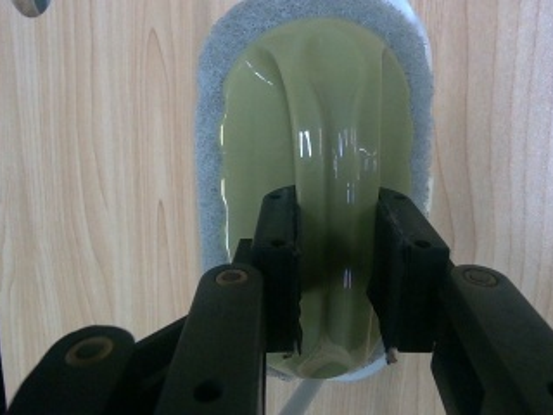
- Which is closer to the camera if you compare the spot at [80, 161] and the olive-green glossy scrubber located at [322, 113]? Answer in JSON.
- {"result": "olive-green glossy scrubber located at [322, 113]"}
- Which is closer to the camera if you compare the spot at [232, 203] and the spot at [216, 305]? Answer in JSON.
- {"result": "spot at [216, 305]"}
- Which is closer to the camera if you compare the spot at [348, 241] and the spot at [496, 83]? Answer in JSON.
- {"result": "spot at [348, 241]"}
